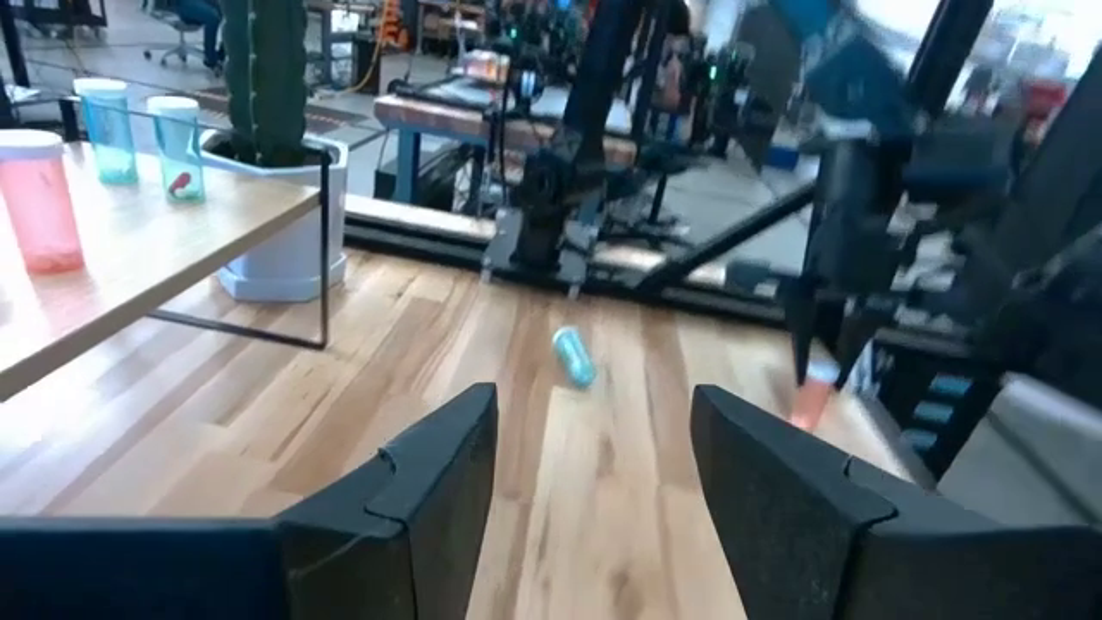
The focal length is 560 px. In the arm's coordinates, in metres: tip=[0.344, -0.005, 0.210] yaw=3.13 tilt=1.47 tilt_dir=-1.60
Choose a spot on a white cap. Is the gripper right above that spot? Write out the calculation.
White cap: at (28, 148)
Spot straight below the gripper: below the image
Gap right in the image: about -0.245 m
Gap up in the image: about 0.161 m
Image right, in the arm's axes = (cos(yaw), sin(yaw)) = (cos(3.13), sin(3.13)) = (-1.000, 0.012)
Image up, in the arm's axes = (-sin(yaw), cos(yaw)) = (-0.012, -1.000)
Move = gap right * image right + gap up * image up = -0.245 * (-1.000, 0.012) + 0.161 * (-0.012, -1.000) = (0.243, -0.164) m
Goal = tip + move = (0.344, -0.005) + (0.243, -0.164) = (0.587, -0.169) m
Distance to move = sqrt(0.243^2 + (-0.164)^2) = 0.293 m
Lined up (within 0.02 m)? 0.293 >= 0.02, so no
